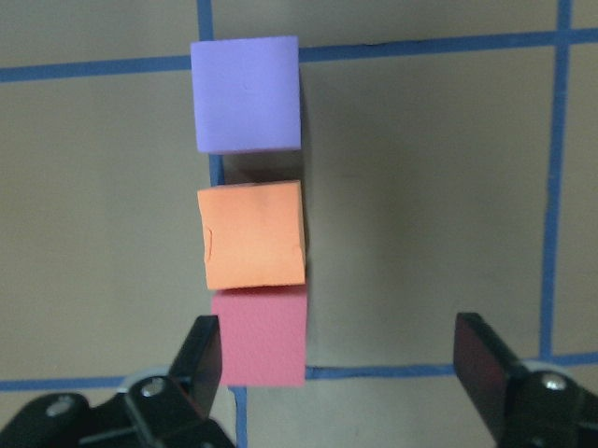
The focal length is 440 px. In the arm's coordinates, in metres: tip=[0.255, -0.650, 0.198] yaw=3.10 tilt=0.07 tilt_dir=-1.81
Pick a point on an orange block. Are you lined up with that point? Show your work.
Orange block: pixel (252, 221)
Going straight down, the gripper lands at: (324, 244)
Error right in the picture ≈ -0.044 m
Error up in the picture ≈ 0.026 m
Picture right, in the arm's axes = (cos(yaw), sin(yaw)) = (cos(3.10), sin(3.10)) = (-0.999, 0.042)
Picture up, in the arm's axes = (-sin(yaw), cos(yaw)) = (-0.042, -0.999)
Move = error right * picture right + error up * picture up = -0.044 * (-0.999, 0.042) + 0.026 * (-0.042, -0.999) = (0.043, -0.028) m
Goal = tip + move = (0.255, -0.650) + (0.043, -0.028) = (0.298, -0.678) m
Distance to move = sqrt(0.043^2 + (-0.028)^2) = 0.051 m
Lined up (within 0.02 m)? 0.051 >= 0.02, so no
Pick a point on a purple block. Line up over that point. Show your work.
Purple block: pixel (246, 78)
Going straight down, the gripper lands at: (324, 244)
Error right in the picture ≈ -0.044 m
Error up in the picture ≈ 0.107 m
Picture right, in the arm's axes = (cos(yaw), sin(yaw)) = (cos(3.10), sin(3.10)) = (-0.999, 0.042)
Picture up, in the arm's axes = (-sin(yaw), cos(yaw)) = (-0.042, -0.999)
Move = error right * picture right + error up * picture up = -0.044 * (-0.999, 0.042) + 0.107 * (-0.042, -0.999) = (0.039, -0.109) m
Goal = tip + move = (0.255, -0.650) + (0.039, -0.109) = (0.294, -0.759) m
Distance to move = sqrt(0.039^2 + (-0.109)^2) = 0.116 m
Lined up already (within 0.02 m)? 0.116 >= 0.02, so no
